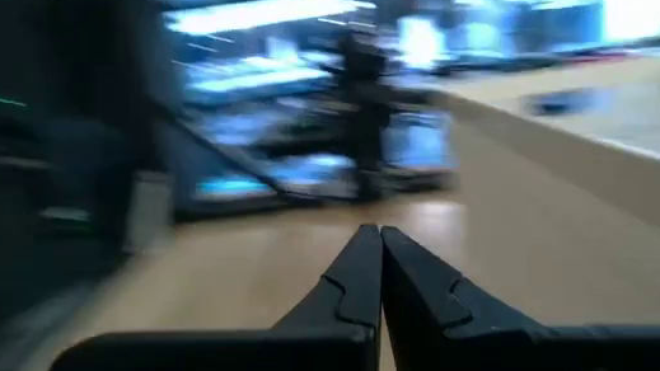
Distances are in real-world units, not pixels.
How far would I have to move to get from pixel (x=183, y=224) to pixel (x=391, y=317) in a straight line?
About 745 mm, straight-line.

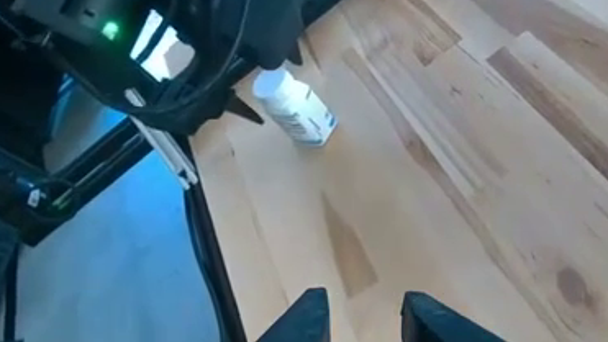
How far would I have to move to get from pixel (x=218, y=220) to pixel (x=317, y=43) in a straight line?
About 239 mm, straight-line.

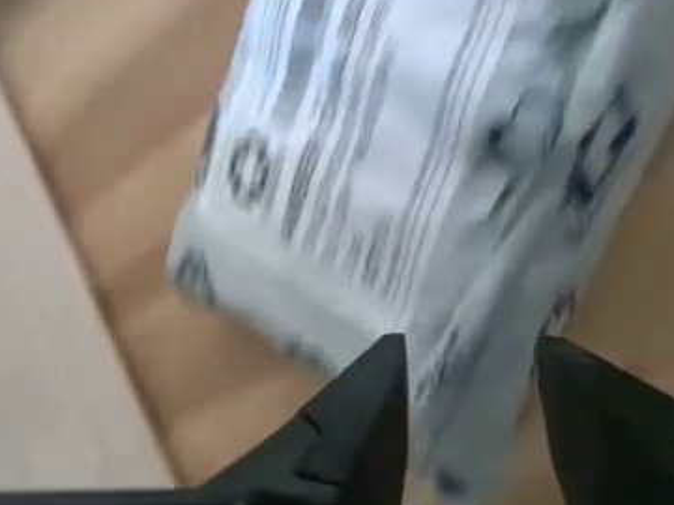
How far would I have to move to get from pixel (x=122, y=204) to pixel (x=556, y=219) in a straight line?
About 164 mm, straight-line.

